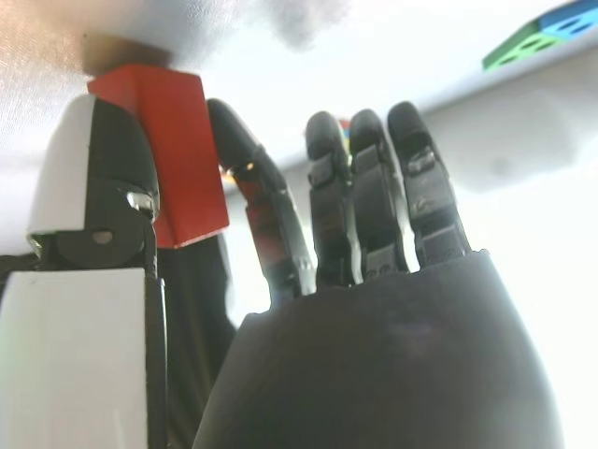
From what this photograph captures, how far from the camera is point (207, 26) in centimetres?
10.0

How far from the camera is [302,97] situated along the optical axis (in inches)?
7.52

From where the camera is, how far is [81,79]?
0.11 m

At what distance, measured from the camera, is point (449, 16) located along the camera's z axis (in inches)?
5.55

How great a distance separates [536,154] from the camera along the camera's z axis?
0.31 m

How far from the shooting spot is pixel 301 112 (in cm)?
22.0

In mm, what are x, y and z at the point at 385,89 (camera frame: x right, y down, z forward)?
(47, -108, 222)

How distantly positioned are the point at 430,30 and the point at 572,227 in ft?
0.93

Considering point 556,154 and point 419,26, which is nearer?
point 419,26

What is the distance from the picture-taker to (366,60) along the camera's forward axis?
0.536ft

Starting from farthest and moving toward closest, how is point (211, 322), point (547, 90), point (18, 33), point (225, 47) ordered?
point (211, 322), point (547, 90), point (225, 47), point (18, 33)

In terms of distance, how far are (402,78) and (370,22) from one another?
0.09 metres

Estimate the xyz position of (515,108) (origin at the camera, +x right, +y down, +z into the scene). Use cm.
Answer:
(20.4, -13.5, 31.8)

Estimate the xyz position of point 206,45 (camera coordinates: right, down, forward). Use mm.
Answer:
(-41, -70, 110)

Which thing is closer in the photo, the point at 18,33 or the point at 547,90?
the point at 18,33

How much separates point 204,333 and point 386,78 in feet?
2.61

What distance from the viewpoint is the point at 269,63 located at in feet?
0.45

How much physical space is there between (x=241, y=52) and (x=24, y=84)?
75 millimetres

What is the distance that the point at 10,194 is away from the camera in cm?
20.8

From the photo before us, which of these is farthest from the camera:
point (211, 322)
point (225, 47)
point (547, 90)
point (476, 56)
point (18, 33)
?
point (211, 322)

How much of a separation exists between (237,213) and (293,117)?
1.177 feet

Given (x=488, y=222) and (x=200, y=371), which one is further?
(x=200, y=371)

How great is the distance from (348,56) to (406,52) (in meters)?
0.04
